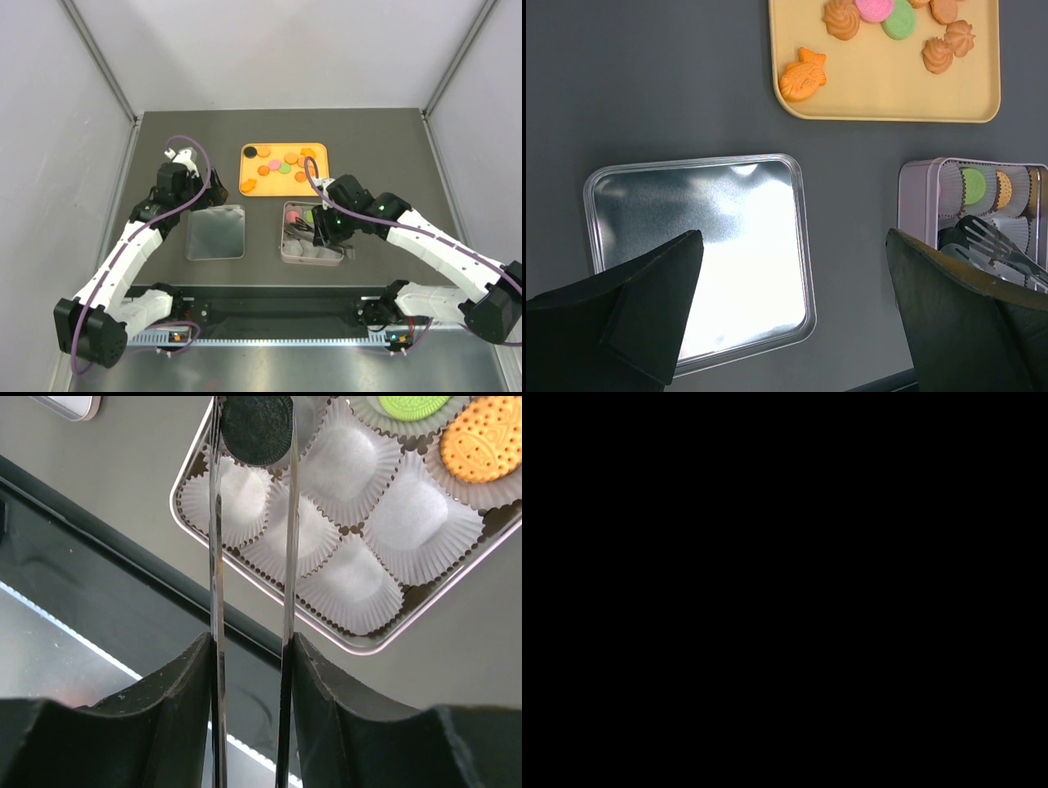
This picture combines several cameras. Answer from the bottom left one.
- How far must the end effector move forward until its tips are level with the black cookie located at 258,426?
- Along where the gripper points, the separation between its tips and the black cookie located at 258,426 is 3.8 cm.
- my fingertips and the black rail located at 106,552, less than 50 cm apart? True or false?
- true
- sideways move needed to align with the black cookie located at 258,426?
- The arm's lateral step to align the jaws with the black cookie located at 258,426 is 0.3 cm to the right.
